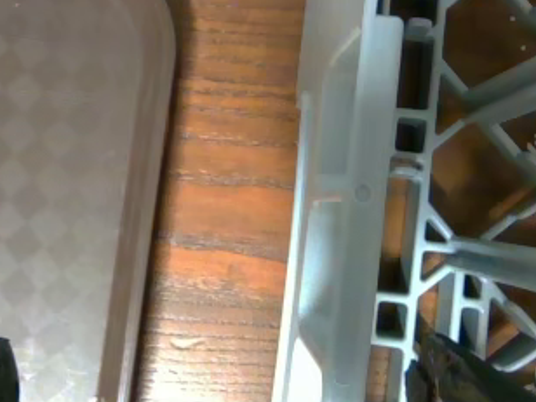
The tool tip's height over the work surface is 13 cm.
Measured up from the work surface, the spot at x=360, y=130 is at 10 cm.
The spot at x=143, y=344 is 0 cm above the work surface.
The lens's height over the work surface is 23 cm.
